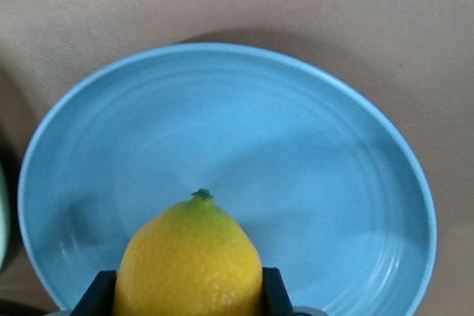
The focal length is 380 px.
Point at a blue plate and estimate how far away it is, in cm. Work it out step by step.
Position in the image: (294, 152)
Edges: (23, 165), (431, 201)
Apparent size = √((431 − 23)² + (201 − 165)²) = 410 px
Real size ≈ 18.5 cm
Depth = focal length × real size ÷ apparent size = 380 × 18.5 ÷ 410 = 17.1 cm
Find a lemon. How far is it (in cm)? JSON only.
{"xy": [188, 305], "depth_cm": 11.7}
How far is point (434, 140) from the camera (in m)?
0.17
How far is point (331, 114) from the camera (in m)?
0.16
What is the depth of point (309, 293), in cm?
19.7
